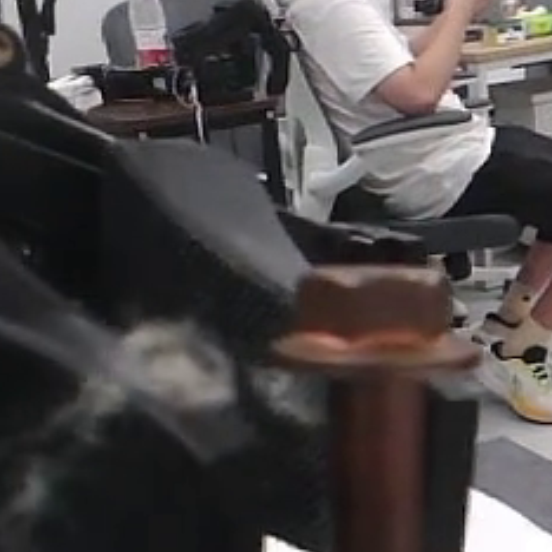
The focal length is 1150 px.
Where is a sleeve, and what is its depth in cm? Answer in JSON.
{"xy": [357, 50], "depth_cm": 235.9}
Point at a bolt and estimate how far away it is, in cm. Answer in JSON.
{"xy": [373, 324], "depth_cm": 10.2}
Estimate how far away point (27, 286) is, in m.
0.121
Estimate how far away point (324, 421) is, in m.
0.106
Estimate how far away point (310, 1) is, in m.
2.366
